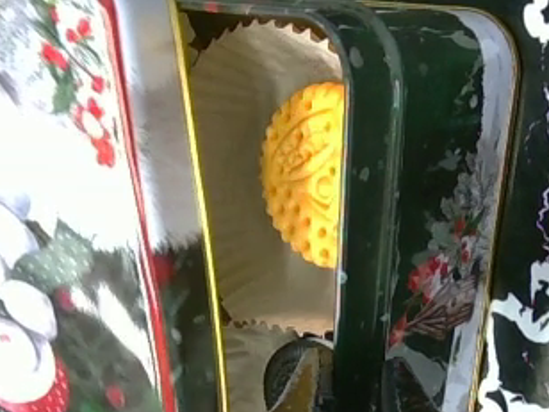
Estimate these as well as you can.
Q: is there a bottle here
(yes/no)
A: no
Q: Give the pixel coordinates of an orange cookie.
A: (303, 173)
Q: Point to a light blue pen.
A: I can't find the light blue pen in this picture.
